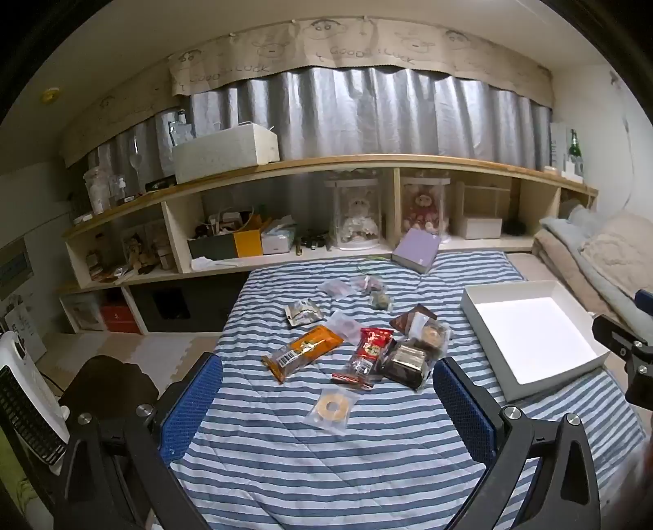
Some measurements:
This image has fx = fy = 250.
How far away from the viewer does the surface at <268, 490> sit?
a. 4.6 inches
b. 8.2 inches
b.
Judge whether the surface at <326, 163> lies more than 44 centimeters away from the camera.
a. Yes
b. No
a.
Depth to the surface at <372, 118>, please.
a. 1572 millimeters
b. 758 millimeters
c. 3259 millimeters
b.
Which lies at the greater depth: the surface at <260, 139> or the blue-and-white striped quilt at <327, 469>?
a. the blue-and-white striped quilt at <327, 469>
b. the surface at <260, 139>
b.
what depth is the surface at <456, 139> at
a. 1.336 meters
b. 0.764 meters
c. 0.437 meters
b.
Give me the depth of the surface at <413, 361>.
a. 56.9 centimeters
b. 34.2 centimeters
b.
